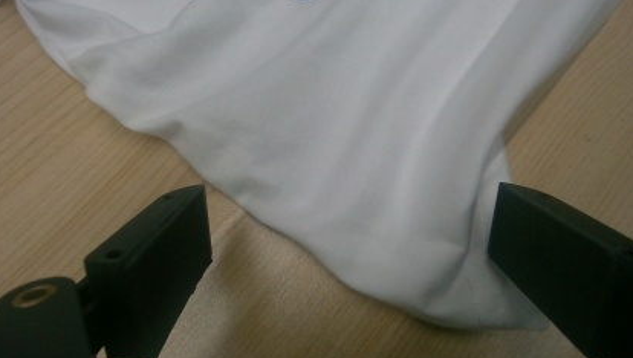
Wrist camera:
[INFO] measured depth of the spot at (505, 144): 12.5 cm
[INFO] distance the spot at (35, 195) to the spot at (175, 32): 8.4 cm
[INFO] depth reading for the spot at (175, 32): 14.4 cm
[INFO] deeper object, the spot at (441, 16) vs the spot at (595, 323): The spot at (441, 16)
